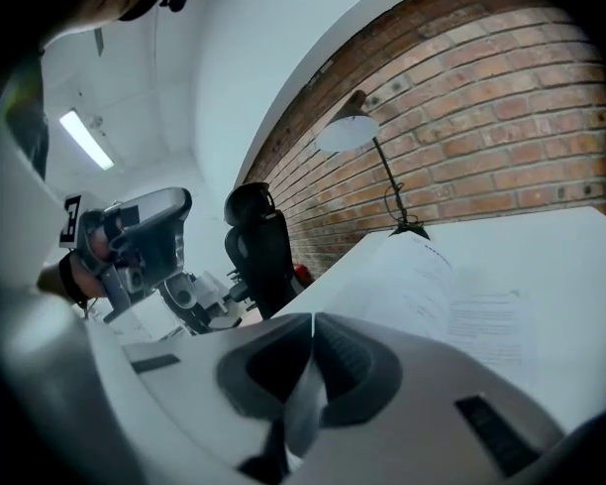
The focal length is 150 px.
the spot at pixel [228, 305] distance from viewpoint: 263.4cm.
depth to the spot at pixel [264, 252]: 68.4cm.
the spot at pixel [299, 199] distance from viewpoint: 90.2cm.
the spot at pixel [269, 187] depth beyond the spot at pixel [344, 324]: 102.8cm.
